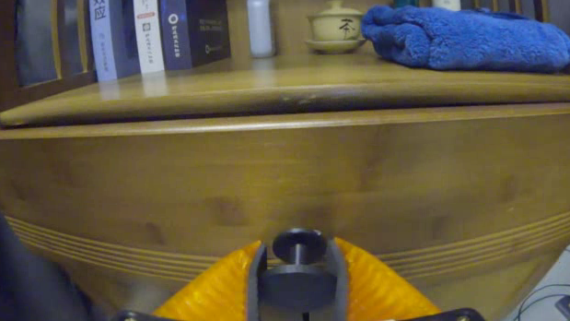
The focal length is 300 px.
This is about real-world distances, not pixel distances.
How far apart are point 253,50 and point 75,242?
0.332 metres

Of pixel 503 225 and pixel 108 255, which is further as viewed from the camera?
pixel 108 255

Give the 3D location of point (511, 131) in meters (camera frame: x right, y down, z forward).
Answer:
(0.126, -0.015, 0.134)

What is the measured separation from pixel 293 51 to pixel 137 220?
390 mm

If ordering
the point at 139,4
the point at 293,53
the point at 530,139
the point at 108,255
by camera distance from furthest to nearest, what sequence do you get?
the point at 293,53 → the point at 139,4 → the point at 108,255 → the point at 530,139

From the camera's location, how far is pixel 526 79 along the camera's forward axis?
0.147 m

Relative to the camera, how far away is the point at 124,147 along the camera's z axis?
153 mm

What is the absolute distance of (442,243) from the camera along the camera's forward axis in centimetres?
16.6

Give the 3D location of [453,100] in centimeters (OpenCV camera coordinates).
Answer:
(9.1, -3.6, 14.2)

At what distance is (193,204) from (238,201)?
27mm

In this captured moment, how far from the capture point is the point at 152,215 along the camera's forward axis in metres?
0.168

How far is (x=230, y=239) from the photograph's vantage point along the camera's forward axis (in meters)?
0.169

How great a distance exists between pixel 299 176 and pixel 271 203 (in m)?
0.023

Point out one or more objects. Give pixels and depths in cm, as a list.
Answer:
- countertop (294, 87): 15.2 cm
- small white bottle (260, 16): 35.2 cm
- folded blue towel (469, 39): 16.3 cm
- saucer (336, 47): 35.1 cm

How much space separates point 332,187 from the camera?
0.151m

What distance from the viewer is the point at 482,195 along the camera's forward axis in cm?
14.9

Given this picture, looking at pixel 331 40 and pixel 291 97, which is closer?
pixel 291 97

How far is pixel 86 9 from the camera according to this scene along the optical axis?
0.901 ft
